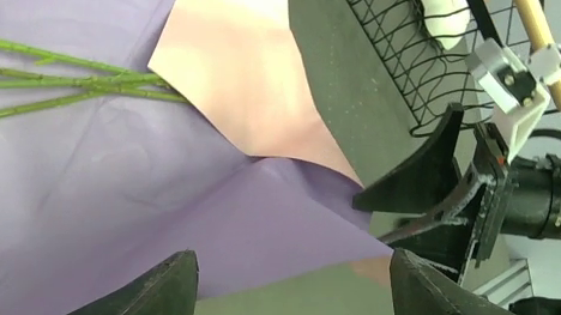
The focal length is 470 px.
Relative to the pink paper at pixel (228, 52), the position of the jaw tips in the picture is lower.
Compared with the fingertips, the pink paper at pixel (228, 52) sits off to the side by 0.059 metres to the left.
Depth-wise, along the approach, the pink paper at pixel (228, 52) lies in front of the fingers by 0.292 metres.
